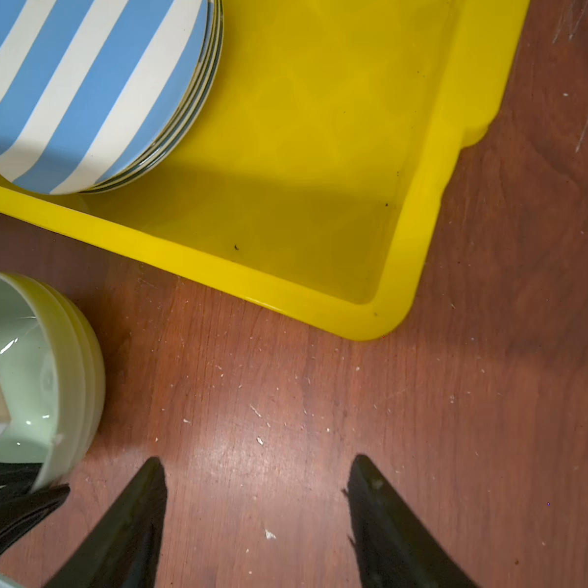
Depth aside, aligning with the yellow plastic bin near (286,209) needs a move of 0.02 m right and 0.03 m up.
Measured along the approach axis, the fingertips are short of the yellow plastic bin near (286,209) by 0.16 m.
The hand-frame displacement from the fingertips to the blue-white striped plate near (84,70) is 0.12 m left, 0.11 m up and 0.22 m forward.
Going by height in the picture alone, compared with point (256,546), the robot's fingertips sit higher.
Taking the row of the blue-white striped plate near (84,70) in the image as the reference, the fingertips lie below it.
